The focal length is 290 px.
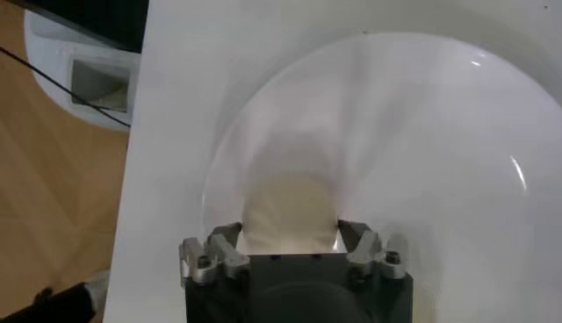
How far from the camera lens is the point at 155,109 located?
0.269m

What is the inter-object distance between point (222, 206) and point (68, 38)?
84.7cm

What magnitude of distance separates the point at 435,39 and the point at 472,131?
8.2 cm

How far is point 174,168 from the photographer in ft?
0.881

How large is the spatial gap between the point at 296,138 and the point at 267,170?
0.037 meters

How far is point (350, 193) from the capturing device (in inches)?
9.99

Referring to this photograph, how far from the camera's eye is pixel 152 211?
270mm

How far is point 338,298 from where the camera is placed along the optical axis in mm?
129

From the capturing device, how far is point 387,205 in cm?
25.2

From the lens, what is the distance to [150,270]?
0.885ft

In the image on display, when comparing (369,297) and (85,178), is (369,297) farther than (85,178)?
No

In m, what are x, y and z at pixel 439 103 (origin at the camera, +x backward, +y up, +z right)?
(-0.241, 0.053, 0.131)

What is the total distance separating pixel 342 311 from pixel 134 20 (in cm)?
85.1

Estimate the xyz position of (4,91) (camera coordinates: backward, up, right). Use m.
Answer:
(-1.087, 0.283, -1.055)

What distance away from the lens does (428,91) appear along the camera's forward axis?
0.786 feet

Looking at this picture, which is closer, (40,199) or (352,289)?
(352,289)

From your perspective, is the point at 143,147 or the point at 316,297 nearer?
the point at 316,297

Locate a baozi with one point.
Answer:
(290, 215)
